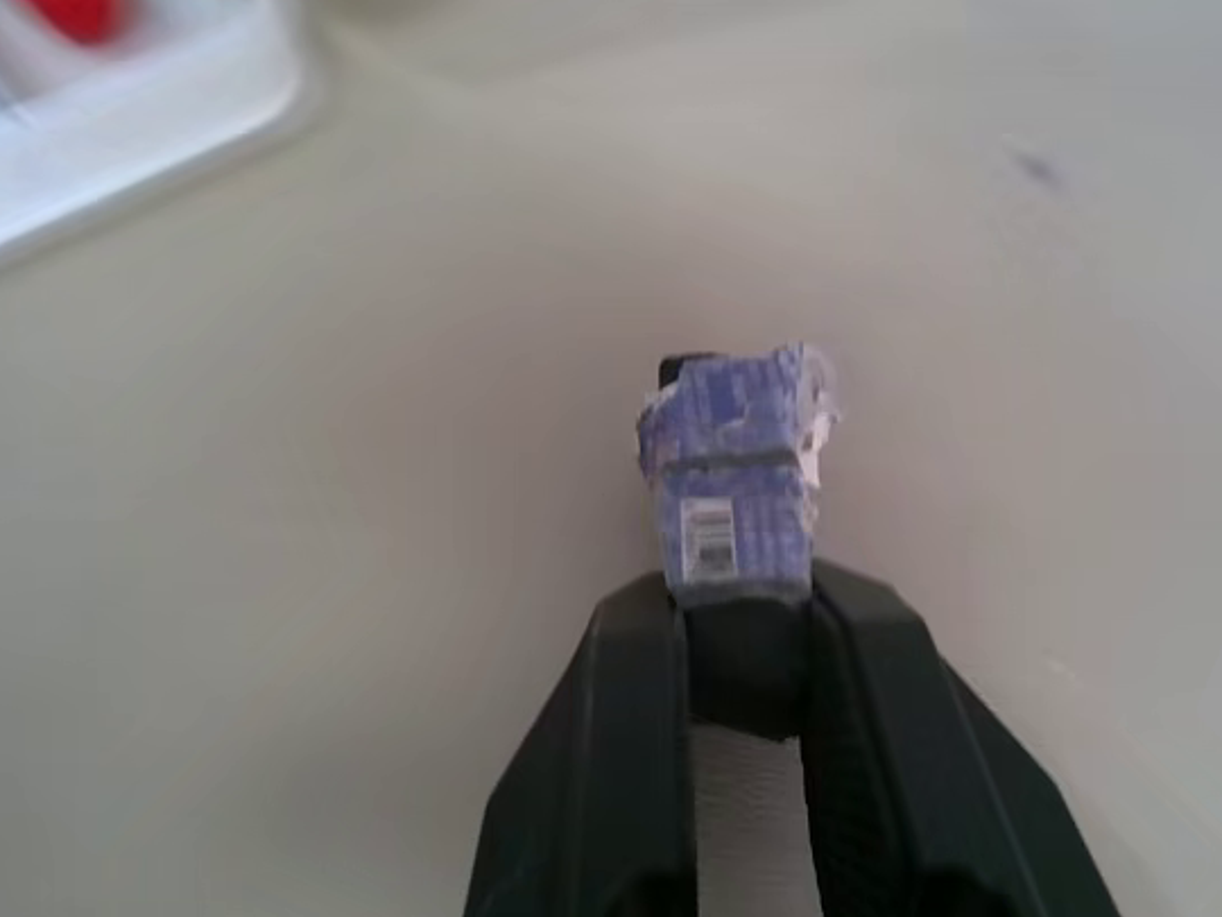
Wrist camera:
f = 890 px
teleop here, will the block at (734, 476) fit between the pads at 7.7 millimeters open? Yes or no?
no

